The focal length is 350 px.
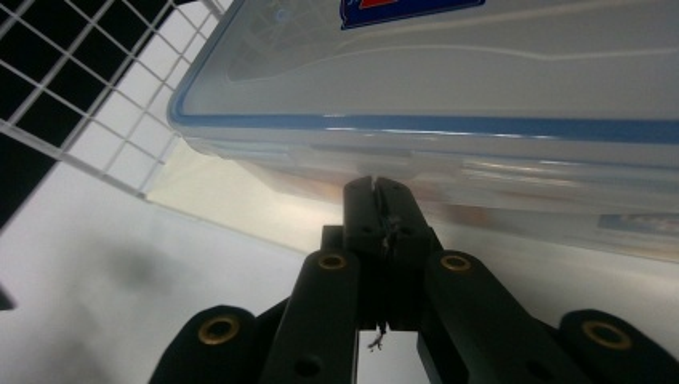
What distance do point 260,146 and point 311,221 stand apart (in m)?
0.057

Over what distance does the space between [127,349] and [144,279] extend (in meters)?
0.043

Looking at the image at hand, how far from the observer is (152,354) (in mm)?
193

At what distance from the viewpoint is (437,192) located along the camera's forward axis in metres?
0.100

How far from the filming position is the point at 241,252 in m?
0.200

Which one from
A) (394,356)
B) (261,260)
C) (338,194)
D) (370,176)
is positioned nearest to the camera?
(370,176)

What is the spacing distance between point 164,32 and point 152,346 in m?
0.395

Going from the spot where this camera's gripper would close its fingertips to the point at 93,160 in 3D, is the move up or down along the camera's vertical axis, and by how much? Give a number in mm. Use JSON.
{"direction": "up", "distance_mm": 37}

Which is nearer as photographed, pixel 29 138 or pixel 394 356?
pixel 394 356

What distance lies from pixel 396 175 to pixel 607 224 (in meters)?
0.074

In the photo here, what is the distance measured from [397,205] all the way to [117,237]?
10.01 inches

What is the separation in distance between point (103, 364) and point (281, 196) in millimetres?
149

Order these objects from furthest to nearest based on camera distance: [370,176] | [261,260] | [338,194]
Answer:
[261,260], [338,194], [370,176]

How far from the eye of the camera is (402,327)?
8.2 cm

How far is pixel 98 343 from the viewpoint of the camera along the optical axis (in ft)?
0.709

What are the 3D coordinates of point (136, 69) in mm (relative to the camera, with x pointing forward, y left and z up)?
(418, 244, 148)

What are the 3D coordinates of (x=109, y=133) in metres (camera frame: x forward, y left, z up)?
(0.361, 0.239, 0.061)

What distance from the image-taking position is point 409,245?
3.01 inches

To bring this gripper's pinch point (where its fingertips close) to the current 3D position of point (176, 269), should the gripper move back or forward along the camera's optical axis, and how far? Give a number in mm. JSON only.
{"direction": "forward", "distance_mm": 104}

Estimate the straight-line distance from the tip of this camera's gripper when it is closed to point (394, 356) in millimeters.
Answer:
65

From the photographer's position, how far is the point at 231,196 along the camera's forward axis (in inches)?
8.11

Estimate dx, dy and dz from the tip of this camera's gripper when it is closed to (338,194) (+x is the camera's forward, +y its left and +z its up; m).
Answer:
(0.050, 0.009, 0.005)

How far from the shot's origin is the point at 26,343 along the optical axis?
0.249m

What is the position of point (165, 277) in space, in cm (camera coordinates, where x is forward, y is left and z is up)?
(21.7, 10.9, -5.4)

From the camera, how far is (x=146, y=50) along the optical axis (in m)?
0.437

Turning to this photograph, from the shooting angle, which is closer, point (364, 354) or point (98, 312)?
point (364, 354)

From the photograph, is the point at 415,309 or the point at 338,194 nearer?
the point at 415,309
